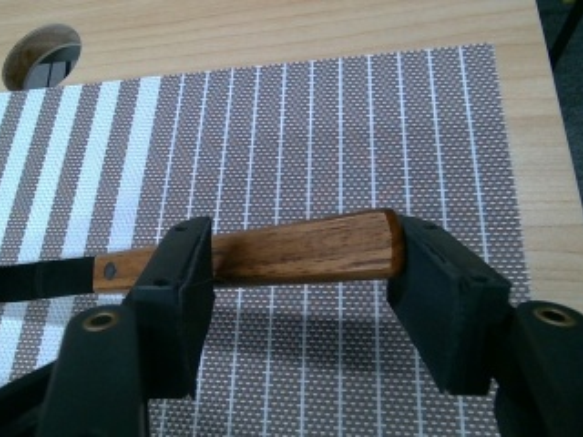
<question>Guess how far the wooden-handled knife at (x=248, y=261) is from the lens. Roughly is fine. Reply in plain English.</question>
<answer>Roughly 10 centimetres from the viewpoint.</answer>
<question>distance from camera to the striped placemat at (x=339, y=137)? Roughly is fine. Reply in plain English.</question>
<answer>The depth is 17 centimetres.</answer>
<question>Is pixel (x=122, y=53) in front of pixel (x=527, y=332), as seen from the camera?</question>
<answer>no</answer>
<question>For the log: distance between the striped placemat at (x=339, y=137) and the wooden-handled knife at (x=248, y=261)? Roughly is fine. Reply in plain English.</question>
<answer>Looks like 9 centimetres.</answer>
